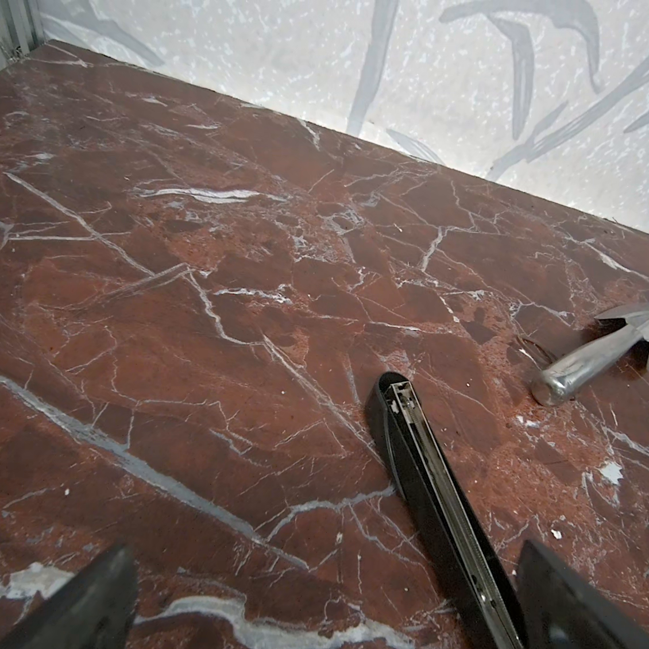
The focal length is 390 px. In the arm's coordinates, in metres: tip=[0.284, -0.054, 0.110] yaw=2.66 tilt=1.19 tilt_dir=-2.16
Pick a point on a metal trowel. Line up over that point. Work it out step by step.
Metal trowel: at (612, 352)
Going straight down, the gripper lands at: (260, 626)
Error right in the image ≈ 0.260 m
Error up in the image ≈ 0.170 m
Image right, in the arm's axes = (cos(yaw), sin(yaw)) = (cos(2.66), sin(2.66)) = (-0.886, 0.463)
Image up, in the arm's axes = (-sin(yaw), cos(yaw)) = (-0.463, -0.886)
Move = error right × image right + error up × image up = 0.260 × (-0.886, 0.463) + 0.170 × (-0.463, -0.886) = (-0.309, -0.030) m
Goal = tip + move = (0.284, -0.054) + (-0.309, -0.030) = (-0.025, -0.084) m
Length of the move = √((-0.309)² + (-0.030)²) = 0.310 m
Already lined up (within 0.02 m)? 0.310 ≥ 0.02, so no
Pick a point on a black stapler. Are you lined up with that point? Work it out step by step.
Black stapler: at (432, 495)
Going straight down, the gripper lands at: (260, 626)
Error right in the image ≈ 0.080 m
Error up in the image ≈ 0.051 m
Image right, in the arm's axes = (cos(yaw), sin(yaw)) = (cos(2.66), sin(2.66)) = (-0.886, 0.463)
Image up, in the arm's axes = (-sin(yaw), cos(yaw)) = (-0.463, -0.886)
Move = error right × image right + error up × image up = 0.080 × (-0.886, 0.463) + 0.051 × (-0.463, -0.886) = (-0.094, -0.008) m
Goal = tip + move = (0.284, -0.054) + (-0.094, -0.008) = (0.190, -0.062) m
Length of the move = √((-0.094)² + (-0.008)²) = 0.094 m
Lined up (within 0.02 m)? 0.094 ≥ 0.02, so no
